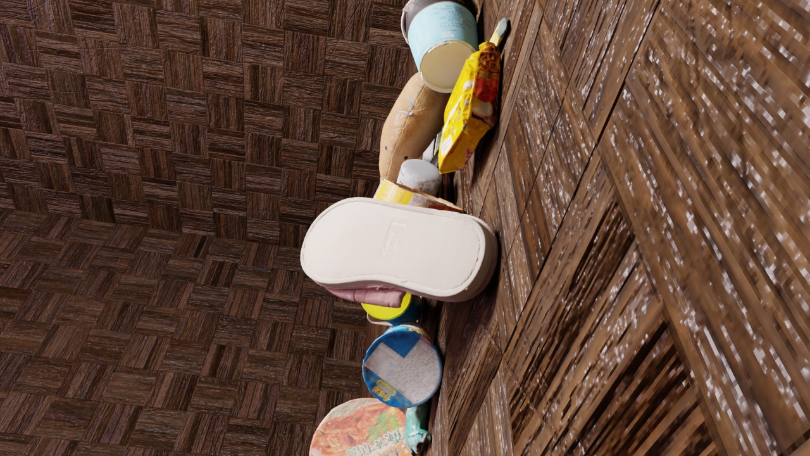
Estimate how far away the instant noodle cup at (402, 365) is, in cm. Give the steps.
Endpoints: (402, 323), (402, 408)
Actual size ≈ 11.1 cm
Apparent size = 408 - 323 = 85 px
Focal length ≈ 580 px
Distance from the camera = focal length · actual size / apparent size = 580 · 11.1 / 85 = 75.7 cm
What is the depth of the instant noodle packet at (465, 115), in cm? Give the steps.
Endpoints: (481, 43), (462, 168)
Actual size ≈ 14.2 cm
Apparent size = √((481 - 462)² + (168 - 43)²) = 126 px
Distance from the camera = focal length · actual size / apparent size = 580 · 14.2 / 126 = 65.4 cm
